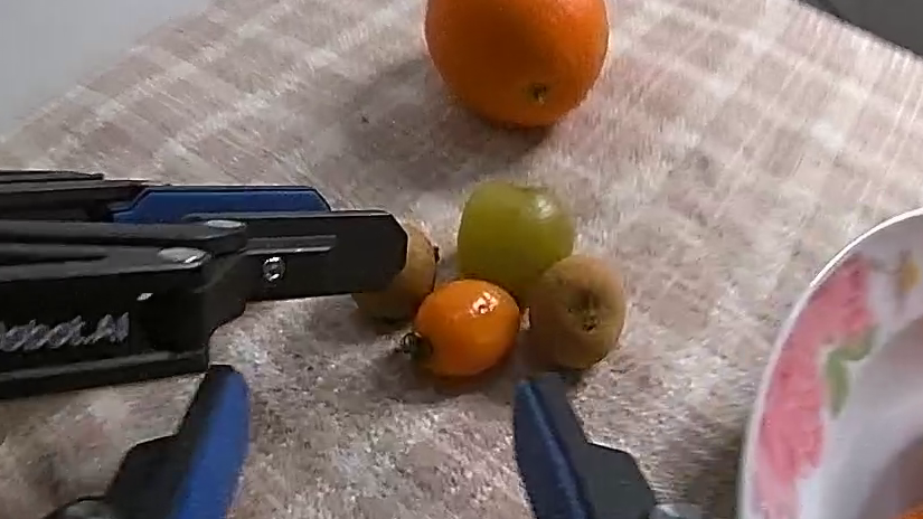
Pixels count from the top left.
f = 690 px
The estimated depth of the small orange tomato at (465, 326) from the camera is 167 millimeters.
The true width of the small orange tomato at (465, 326) is 26 millimeters.
Comparing the white flowered plate at (845, 426) and the green fruit at (515, 235), the more distant object is the green fruit.
